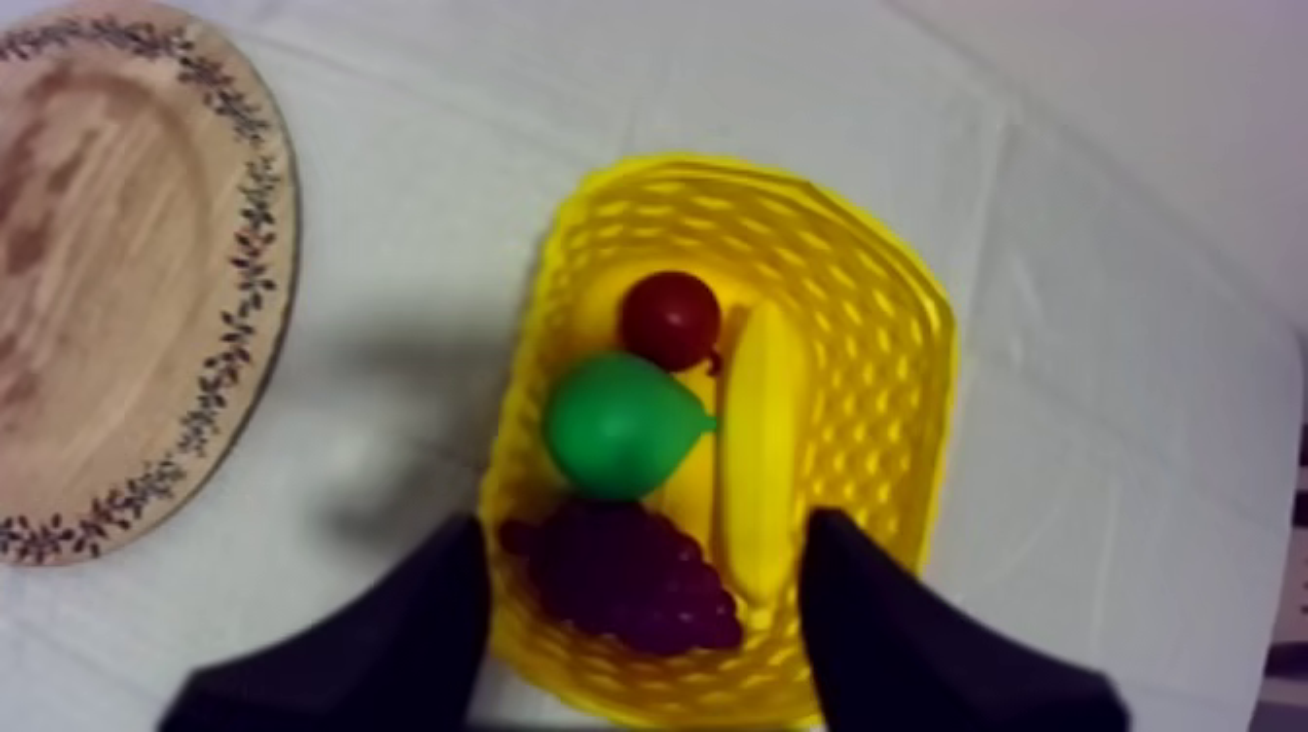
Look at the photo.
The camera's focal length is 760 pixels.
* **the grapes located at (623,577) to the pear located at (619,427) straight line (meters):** 0.062
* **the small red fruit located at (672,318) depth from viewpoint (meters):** 0.334
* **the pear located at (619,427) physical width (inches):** 2.4
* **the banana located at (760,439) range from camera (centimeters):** 35.3
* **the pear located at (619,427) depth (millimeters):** 305
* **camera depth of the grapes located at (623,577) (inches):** 11.9
